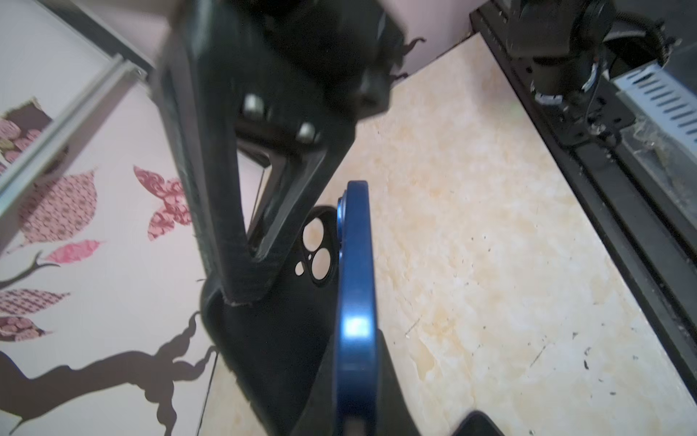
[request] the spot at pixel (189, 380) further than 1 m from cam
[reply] nope
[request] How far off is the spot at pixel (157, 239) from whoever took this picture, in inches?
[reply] 22.9 in
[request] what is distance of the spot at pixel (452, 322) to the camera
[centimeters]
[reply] 30.9 cm
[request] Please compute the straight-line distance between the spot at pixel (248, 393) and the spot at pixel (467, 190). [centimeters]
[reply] 36.6 cm
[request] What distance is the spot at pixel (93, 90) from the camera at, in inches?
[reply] 20.9 in
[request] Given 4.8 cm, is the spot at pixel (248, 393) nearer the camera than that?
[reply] nope
